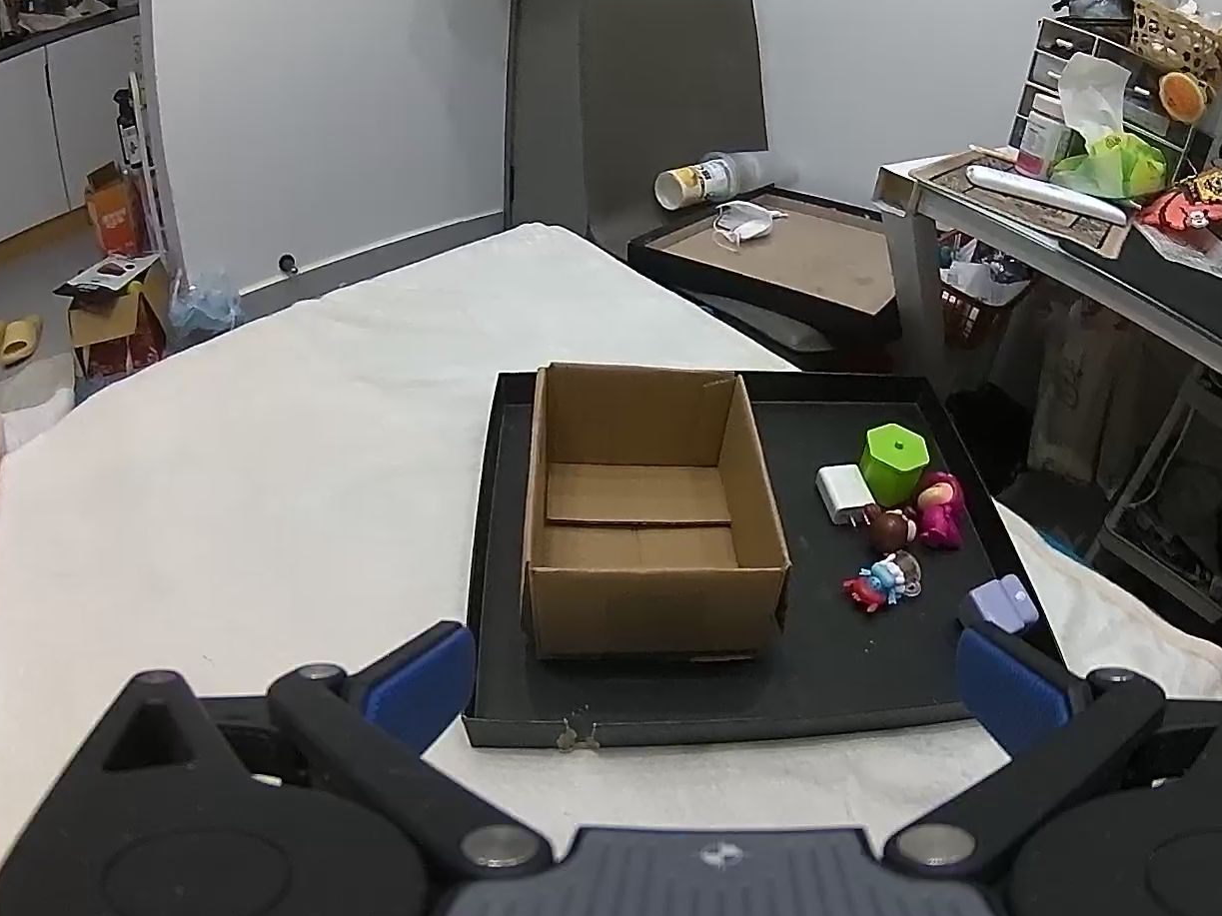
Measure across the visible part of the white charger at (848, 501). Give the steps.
Actual span ≈ 5.8 cm
Endpoints: (831, 466), (860, 524)
Apparent span = √((860 - 831)² + (524 - 466)²) = 65 px
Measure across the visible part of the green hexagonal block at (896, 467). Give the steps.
Actual span ≈ 5.7 cm
Endpoints: (861, 449), (920, 480)
Apparent span = √((920 - 861)² + (480 - 449)²) = 67 px
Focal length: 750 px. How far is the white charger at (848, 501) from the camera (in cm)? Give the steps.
Depth = focal length × actual span / apparent span = 750 × 5.8 / 65 = 66.9 cm
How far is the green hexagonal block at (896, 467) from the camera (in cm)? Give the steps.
Depth = focal length × actual span / apparent span = 750 × 5.7 / 67 = 63.8 cm
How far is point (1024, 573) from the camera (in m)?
0.566
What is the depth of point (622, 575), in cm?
42.3
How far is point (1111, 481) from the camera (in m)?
0.928
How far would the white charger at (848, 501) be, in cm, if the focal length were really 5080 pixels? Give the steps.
Depth = focal length × actual span / apparent span = 5080 × 5.8 / 65 = 453.3 cm
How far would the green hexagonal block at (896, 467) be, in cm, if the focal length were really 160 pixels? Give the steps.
Depth = focal length × actual span / apparent span = 160 × 5.7 / 67 = 13.6 cm
